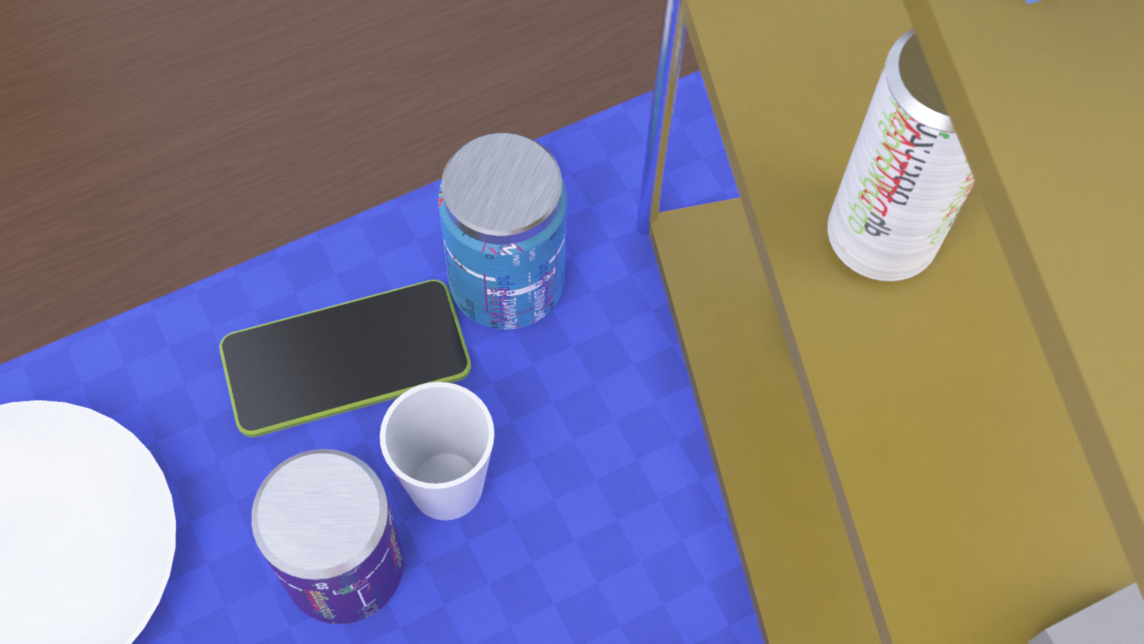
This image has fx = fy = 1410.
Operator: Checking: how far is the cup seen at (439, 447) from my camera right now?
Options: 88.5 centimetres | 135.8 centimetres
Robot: 88.5 centimetres
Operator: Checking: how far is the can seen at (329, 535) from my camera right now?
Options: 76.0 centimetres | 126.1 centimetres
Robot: 76.0 centimetres
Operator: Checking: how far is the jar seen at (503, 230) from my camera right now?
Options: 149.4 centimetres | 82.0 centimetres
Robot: 82.0 centimetres
